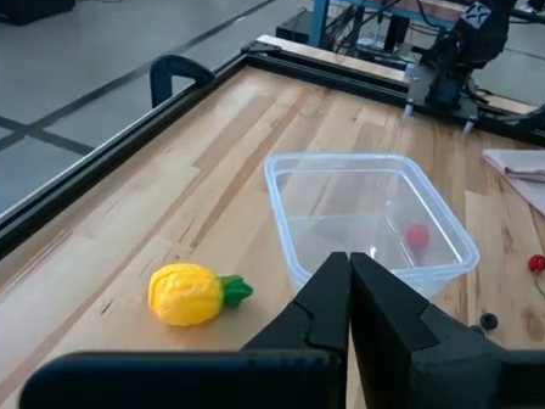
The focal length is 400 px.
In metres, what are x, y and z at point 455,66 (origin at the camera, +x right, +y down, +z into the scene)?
(0.304, -0.230, 0.623)

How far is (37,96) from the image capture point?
8.110 feet

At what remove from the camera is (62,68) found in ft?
9.17

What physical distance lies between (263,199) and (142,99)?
2360mm

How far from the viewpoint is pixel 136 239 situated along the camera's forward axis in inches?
15.48

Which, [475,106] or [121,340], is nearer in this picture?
[121,340]

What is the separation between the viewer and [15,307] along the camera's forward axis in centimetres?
32.9

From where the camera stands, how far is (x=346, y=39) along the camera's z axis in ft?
8.71

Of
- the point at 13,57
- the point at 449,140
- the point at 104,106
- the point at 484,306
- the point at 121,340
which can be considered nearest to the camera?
the point at 121,340

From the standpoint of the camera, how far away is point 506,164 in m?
0.54

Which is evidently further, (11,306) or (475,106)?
(475,106)

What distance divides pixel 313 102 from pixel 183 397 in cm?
65.4

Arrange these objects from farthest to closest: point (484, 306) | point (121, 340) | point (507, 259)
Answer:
point (507, 259), point (484, 306), point (121, 340)

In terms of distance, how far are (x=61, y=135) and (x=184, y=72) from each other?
1.82 metres

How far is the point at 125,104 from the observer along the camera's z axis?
2505mm

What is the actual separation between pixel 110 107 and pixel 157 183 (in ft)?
7.32

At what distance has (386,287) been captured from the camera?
8.0cm

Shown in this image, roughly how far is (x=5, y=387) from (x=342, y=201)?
34.2 cm

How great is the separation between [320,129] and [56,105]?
2292 mm

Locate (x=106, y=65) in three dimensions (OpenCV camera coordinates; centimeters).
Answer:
(-115.6, -98.0, 291.0)

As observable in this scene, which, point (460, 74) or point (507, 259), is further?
point (460, 74)

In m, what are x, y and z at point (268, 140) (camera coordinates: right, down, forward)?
(-0.004, -0.089, 0.554)

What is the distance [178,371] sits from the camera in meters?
0.04
